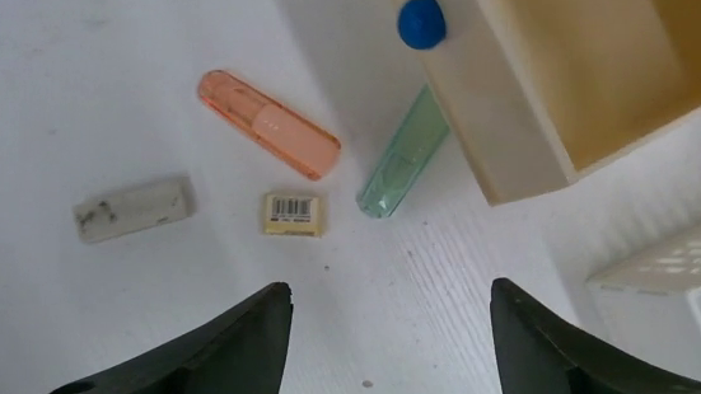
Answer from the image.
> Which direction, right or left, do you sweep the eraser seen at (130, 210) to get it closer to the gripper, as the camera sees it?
Right
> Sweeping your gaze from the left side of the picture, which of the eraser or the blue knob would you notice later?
The blue knob
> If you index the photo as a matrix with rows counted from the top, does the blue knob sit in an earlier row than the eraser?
Yes
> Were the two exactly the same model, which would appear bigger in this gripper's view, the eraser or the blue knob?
The blue knob
